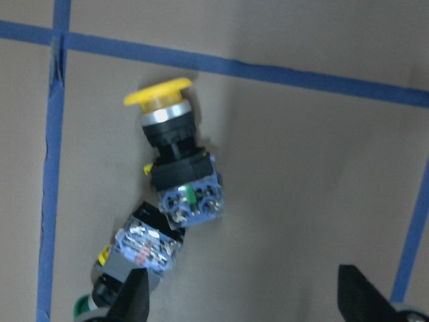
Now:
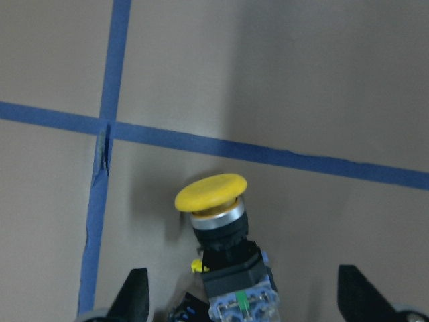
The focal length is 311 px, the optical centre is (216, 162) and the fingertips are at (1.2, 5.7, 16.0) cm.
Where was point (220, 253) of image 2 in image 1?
[167, 149]
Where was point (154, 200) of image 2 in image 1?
[110, 111]
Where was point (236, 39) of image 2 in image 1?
out of view
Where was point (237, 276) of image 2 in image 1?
[184, 170]
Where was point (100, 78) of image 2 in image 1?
out of view
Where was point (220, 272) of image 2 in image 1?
[167, 167]
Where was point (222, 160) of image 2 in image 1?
[174, 70]
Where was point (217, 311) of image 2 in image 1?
[166, 205]
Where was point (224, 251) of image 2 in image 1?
[170, 147]
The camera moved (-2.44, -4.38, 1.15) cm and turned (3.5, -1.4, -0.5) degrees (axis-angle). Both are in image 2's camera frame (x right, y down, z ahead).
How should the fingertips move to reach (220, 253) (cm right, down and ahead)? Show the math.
Match in image 1: (167, 149)
Lens distortion: small
With the camera's turn undone = (167, 149) rotated by (-3.5, 1.4, 0.5) degrees = (175, 168)
Disparity in y = 168 - 253 = -85 px
Pixels from centre = 168 - 162 = 6 px
Depth = (focal length * move down - pixels from centre * move ahead) / disparity = (311 * (-4.38) - 6 * 1.15) / (-85) = (-1362.18 - 6.9) / (-85) = -1369.08 / (-85) = 16.1 cm
Right of the camera = (x - centre x) * depth / focal length = (220 - 216) * 16.1 / 311 = 0.2 cm
Down from the camera = (y - centre y) * depth / focal length = (253 - 162) * 16.1 / 311 = 4.7 cm
From the fingertips = (right, down, depth) - fingertips = (0.2, 4.7, 16.1) - (1.2, 5.7, 16.0) = (-1.0, -1.0, 0.1) cm
If I closed now, would that point be between the fingertips? maybe
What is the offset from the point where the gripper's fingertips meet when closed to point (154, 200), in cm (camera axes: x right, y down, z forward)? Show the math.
Match in image 1: (110, 111)
Lens distortion: small
With the camera's turn undone = (110, 111) rotated by (-3.5, 1.4, 0.5) degrees = (120, 130)
Disparity in y = 130 - 200 = -70 px
Pixels from centre = 130 - 162 = -32 px
Depth = (focal length * move down - pixels from centre * move ahead) / disparity = (311 * (-4.38) - (-32) * 1.15) / (-70) = (-1362.18 - (-36.8)) / (-70) = -1325.38 / (-70) = 18.9 cm
Right of the camera = (x - centre x) * depth / focal length = (154 - 216) * 18.9 / 311 = -3.8 cm
Down from the camera = (y - centre y) * depth / focal length = (200 - 162) * 18.9 / 311 = 2.3 cm
From the fingertips = (right, down, depth) - fingertips = (-3.8, 2.3, 18.9) - (1.2, 5.7, 16.0) = (-5.0, -3.4, 2.9) cm
If I closed now, would that point be between the fingertips? no
